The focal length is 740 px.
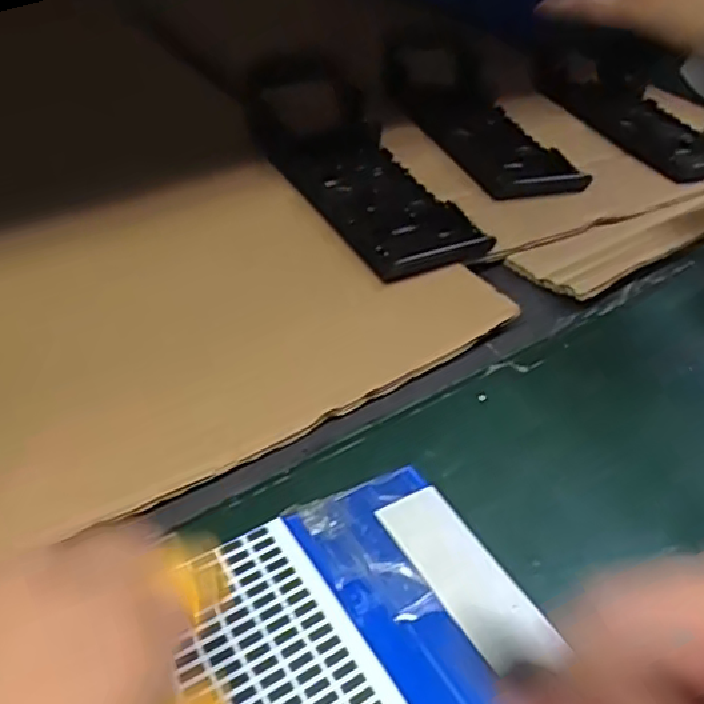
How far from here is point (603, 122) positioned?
622mm

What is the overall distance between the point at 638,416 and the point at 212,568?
0.237 meters

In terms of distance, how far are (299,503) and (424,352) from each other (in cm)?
11.7

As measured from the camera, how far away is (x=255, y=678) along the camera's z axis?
24.8cm

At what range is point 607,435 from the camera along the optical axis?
0.377 m

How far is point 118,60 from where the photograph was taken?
532 millimetres

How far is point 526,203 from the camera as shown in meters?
0.509

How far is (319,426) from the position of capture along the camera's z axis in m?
0.346

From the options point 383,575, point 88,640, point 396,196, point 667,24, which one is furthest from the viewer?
point 396,196

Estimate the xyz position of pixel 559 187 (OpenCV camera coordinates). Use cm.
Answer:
(14.6, -11.6, 52.3)

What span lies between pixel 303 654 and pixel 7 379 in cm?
20.0

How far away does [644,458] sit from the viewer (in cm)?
37.3

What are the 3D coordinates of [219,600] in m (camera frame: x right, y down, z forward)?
(-0.047, 0.089, 0.266)

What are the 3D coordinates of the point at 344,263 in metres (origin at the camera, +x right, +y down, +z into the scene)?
(-0.004, -0.052, 0.436)

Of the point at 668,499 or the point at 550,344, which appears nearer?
the point at 668,499

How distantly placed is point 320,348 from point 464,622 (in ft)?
0.550

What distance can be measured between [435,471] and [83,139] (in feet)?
1.179

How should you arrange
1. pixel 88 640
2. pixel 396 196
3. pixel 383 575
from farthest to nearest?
pixel 396 196
pixel 383 575
pixel 88 640

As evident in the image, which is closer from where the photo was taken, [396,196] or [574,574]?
[574,574]

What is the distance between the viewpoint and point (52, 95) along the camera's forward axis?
522 millimetres

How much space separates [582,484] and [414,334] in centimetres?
11.4

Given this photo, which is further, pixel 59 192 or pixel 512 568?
pixel 59 192

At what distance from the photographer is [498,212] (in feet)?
1.629
